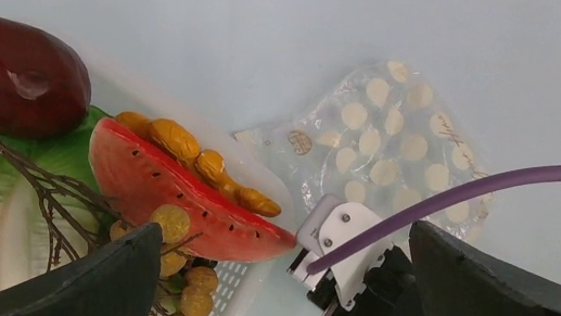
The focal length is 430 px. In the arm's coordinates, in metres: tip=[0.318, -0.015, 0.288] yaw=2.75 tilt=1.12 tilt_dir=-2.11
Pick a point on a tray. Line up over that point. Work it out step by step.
Tray: at (233, 308)
Where the gripper would land: (227, 252)
Error right in the image: about 0.009 m
Error up in the image: about -0.038 m
Image right, in the arm's axes = (cos(yaw), sin(yaw)) = (cos(2.75), sin(2.75)) = (-0.924, 0.382)
Image up, in the arm's axes = (-sin(yaw), cos(yaw)) = (-0.382, -0.924)
Move = error right * image right + error up * image up = 0.009 * (-0.924, 0.382) + (-0.038) * (-0.382, -0.924) = (0.006, 0.039) m
New position = tip + move = (0.318, -0.015) + (0.006, 0.039) = (0.324, 0.024) m
Length of the move = sqrt(0.006^2 + 0.039^2) = 0.039 m
Lined up already (within 0.02 m)? 0.039 >= 0.02, so no
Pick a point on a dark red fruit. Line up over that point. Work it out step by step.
Dark red fruit: at (15, 74)
Where the gripper would land: (227, 252)
Error right in the image: about -0.132 m
Error up in the image: about 0.102 m
Image right, in the arm's axes = (cos(yaw), sin(yaw)) = (cos(2.75), sin(2.75)) = (-0.924, 0.382)
Image up, in the arm's axes = (-sin(yaw), cos(yaw)) = (-0.382, -0.924)
Move = error right * image right + error up * image up = -0.132 * (-0.924, 0.382) + 0.102 * (-0.382, -0.924) = (0.083, -0.145) m
New position = tip + move = (0.318, -0.015) + (0.083, -0.145) = (0.401, -0.160) m
Length of the move = sqrt(0.083^2 + (-0.145)^2) = 0.167 m
Lined up already (within 0.02 m)? 0.167 >= 0.02, so no
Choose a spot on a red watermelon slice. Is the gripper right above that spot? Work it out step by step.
Red watermelon slice: at (173, 193)
Where the gripper would land: (227, 252)
Error right in the image: about -0.038 m
Error up in the image: about 0.036 m
Image right, in the arm's axes = (cos(yaw), sin(yaw)) = (cos(2.75), sin(2.75)) = (-0.924, 0.382)
Image up, in the arm's axes = (-sin(yaw), cos(yaw)) = (-0.382, -0.924)
Move = error right * image right + error up * image up = -0.038 * (-0.924, 0.382) + 0.036 * (-0.382, -0.924) = (0.021, -0.048) m
New position = tip + move = (0.318, -0.015) + (0.021, -0.048) = (0.339, -0.063) m
Length of the move = sqrt(0.021^2 + (-0.048)^2) = 0.052 m
Lined up (within 0.02 m)? 0.052 >= 0.02, so no
